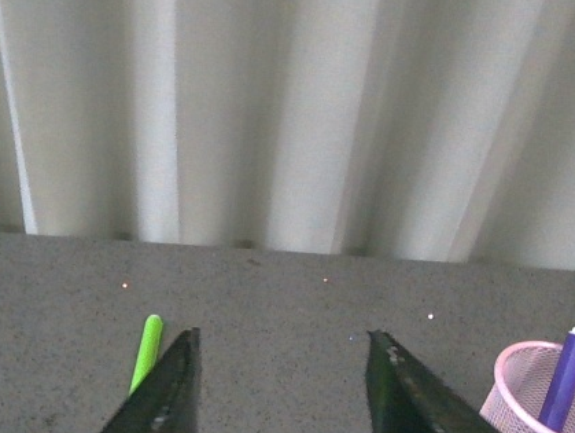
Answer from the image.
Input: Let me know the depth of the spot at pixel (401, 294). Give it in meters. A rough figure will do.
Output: 0.59 m
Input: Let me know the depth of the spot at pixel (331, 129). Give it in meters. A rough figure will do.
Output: 0.56 m
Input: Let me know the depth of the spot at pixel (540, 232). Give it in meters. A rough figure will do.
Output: 0.67 m
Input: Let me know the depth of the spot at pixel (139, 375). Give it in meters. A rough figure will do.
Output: 0.43 m
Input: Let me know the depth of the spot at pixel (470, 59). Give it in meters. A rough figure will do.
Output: 0.54 m
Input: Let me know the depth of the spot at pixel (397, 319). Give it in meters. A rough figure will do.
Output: 0.55 m
